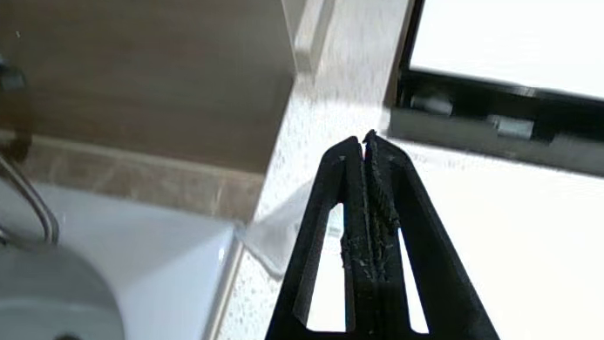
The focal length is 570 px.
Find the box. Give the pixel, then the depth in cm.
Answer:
(542, 22), 46.2 cm

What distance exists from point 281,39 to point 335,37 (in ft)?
0.276

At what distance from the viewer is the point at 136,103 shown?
675 millimetres

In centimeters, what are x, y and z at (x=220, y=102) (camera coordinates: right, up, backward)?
(-9.0, 7.3, -62.7)

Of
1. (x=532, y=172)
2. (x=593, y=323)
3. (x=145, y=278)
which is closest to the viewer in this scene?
(x=593, y=323)

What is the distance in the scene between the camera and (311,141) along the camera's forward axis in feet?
1.688

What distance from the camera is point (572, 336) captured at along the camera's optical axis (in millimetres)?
415

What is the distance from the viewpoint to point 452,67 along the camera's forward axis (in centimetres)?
45.2

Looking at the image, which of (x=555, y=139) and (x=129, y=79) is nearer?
(x=555, y=139)

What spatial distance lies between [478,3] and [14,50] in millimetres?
487

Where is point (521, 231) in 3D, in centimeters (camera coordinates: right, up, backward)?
(17.8, -5.0, -45.5)

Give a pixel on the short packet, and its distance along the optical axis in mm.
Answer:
[274,238], 460 mm

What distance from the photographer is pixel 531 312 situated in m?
0.426

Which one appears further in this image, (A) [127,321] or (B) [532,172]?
(A) [127,321]

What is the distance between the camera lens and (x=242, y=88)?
0.588m

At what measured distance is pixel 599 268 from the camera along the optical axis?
17.11 inches

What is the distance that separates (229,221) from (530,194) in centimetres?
39.5

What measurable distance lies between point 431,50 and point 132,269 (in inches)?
18.49

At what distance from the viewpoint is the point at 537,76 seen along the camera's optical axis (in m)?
0.439
